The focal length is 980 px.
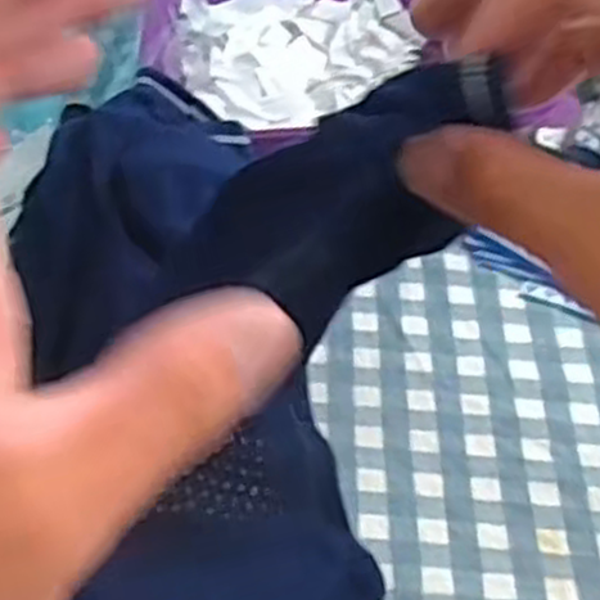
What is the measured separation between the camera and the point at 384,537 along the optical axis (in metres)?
0.336

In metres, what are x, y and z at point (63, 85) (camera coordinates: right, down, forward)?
(-0.053, -0.048, 0.219)

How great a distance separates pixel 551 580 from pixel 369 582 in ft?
0.288

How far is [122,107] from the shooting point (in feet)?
1.087

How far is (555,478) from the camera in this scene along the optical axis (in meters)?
0.357

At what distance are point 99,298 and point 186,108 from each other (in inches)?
3.45

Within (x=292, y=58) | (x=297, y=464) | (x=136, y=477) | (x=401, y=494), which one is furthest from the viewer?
(x=292, y=58)

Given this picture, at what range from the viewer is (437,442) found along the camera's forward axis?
0.363 metres

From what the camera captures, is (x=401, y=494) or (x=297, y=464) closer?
(x=297, y=464)

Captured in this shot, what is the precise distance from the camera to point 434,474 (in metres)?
0.354

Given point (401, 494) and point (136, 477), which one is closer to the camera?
point (136, 477)

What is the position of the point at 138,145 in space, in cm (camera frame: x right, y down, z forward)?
(-5.4, -5.1, 32.7)

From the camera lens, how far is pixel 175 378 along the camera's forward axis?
0.523 feet

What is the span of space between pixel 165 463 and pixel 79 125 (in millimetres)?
190

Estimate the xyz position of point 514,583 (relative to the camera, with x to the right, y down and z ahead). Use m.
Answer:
(0.071, 0.095, 0.328)

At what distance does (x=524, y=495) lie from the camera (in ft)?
1.152

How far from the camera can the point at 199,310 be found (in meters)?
0.168

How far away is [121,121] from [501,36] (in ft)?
0.474

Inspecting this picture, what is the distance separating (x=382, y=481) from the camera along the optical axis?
351 mm

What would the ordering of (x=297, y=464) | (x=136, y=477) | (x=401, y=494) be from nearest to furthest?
1. (x=136, y=477)
2. (x=297, y=464)
3. (x=401, y=494)

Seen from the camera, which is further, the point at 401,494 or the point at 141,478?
the point at 401,494

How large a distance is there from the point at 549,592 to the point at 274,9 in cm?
32.1

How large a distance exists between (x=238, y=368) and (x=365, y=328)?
0.229m
